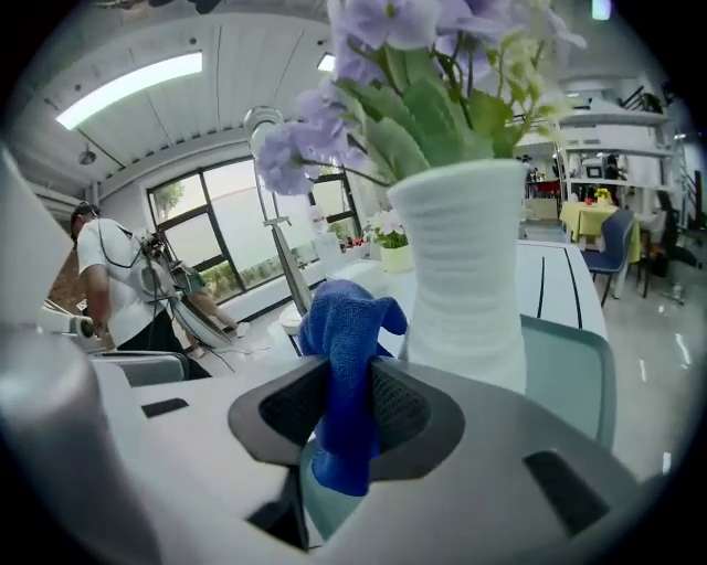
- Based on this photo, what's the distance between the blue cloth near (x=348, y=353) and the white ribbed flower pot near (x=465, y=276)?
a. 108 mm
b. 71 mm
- b
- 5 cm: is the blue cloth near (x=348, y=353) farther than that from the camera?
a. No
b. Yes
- b
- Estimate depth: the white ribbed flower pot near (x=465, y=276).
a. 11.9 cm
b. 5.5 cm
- b
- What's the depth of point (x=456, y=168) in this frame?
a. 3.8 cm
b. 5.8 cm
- a
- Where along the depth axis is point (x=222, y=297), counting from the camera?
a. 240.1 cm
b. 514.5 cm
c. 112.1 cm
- a
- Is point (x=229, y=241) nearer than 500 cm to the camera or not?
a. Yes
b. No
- a
